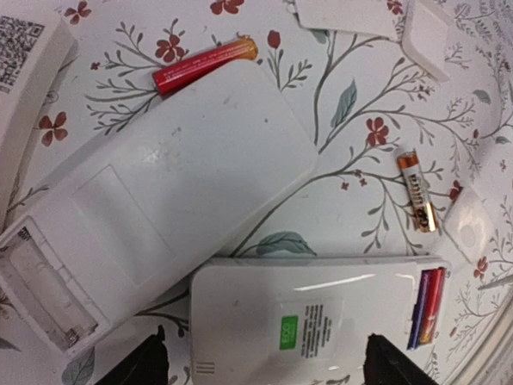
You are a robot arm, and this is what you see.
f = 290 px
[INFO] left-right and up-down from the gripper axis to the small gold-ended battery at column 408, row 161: 7 cm right, 5 cm up
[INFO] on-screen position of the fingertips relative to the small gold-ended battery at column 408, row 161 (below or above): below
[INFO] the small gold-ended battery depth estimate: 13 cm
